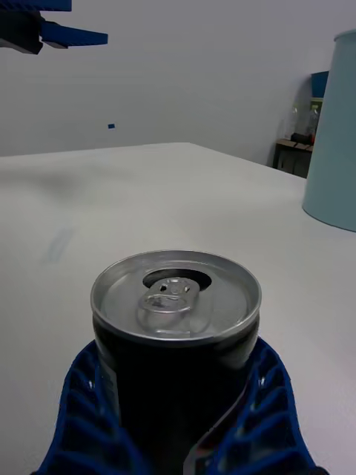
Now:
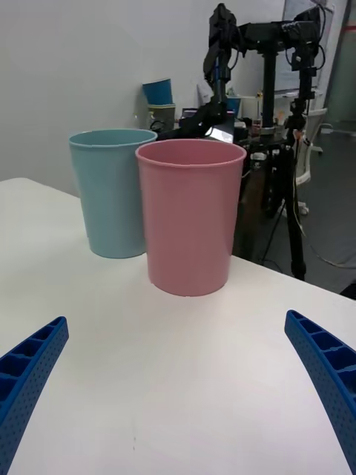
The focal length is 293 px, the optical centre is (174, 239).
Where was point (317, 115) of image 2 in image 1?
out of view
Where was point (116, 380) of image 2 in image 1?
out of view
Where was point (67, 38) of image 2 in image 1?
[246, 16]
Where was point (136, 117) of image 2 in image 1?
[295, 110]
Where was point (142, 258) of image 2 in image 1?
out of view
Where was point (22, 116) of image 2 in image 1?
[186, 93]
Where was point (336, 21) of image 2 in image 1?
out of view
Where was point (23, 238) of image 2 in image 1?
[209, 189]
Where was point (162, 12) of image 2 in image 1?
out of view
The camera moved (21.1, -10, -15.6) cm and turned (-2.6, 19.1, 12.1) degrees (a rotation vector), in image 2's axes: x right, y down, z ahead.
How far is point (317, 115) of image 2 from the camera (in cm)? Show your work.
Match in image 1: out of view, so can't triangulate
Depth ≈ 201.1 cm
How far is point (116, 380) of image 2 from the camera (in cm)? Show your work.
Match in image 1: out of view, so can't triangulate
Depth ≈ 35.0 cm
